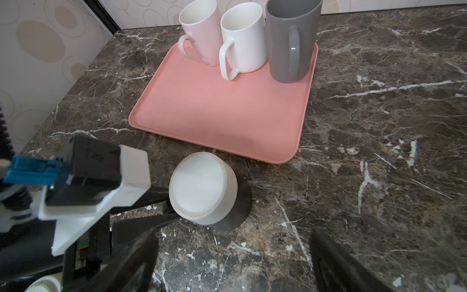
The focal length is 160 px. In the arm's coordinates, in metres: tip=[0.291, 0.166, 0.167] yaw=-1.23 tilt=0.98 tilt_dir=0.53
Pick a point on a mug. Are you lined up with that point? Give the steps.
Mug: pixel (202, 187)
Where the gripper would land if lowered straight down: (261, 237)
Gap right in the image ≈ -0.047 m
Gap up in the image ≈ 0.044 m
Image right, in the arm's axes = (cos(yaw), sin(yaw)) = (cos(-1.23), sin(-1.23)) = (0.334, -0.942)
Image up, in the arm's axes = (-sin(yaw), cos(yaw)) = (0.942, 0.334)
Move = gap right × image right + gap up × image up = -0.047 × (0.334, -0.942) + 0.044 × (0.942, 0.334) = (0.026, 0.059) m
Goal = tip + move = (0.291, 0.166) + (0.026, 0.059) = (0.317, 0.225) m
Length of the move = √(0.026² + 0.059²) = 0.064 m
Lined up (within 0.02 m)? 0.064 ≥ 0.02, so no
